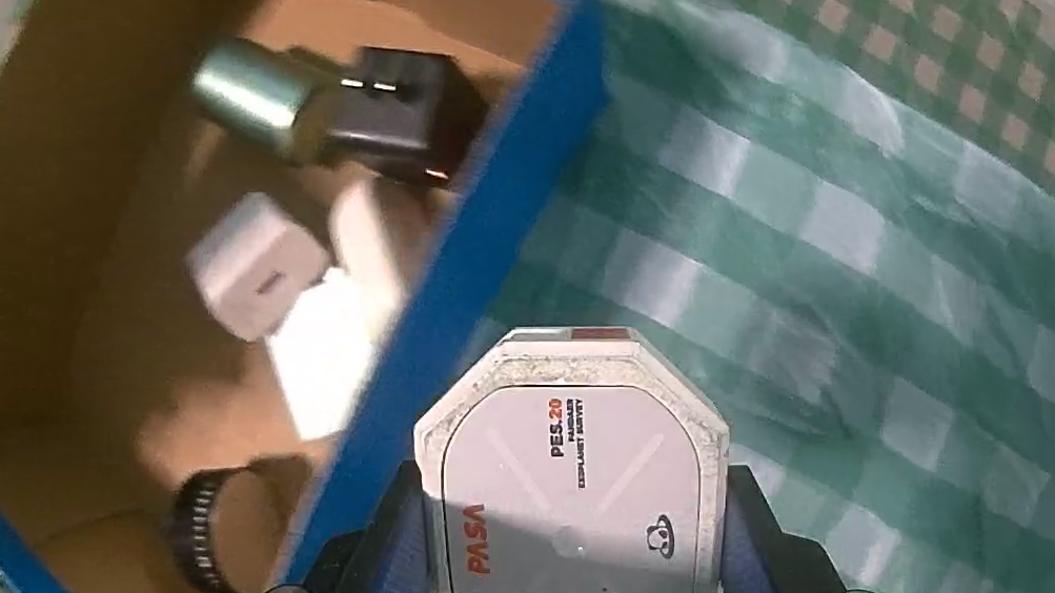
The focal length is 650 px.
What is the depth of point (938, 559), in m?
0.250
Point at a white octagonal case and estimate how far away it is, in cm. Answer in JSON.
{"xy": [570, 512], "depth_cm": 10.6}
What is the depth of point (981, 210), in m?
0.251
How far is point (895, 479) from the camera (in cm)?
25.4
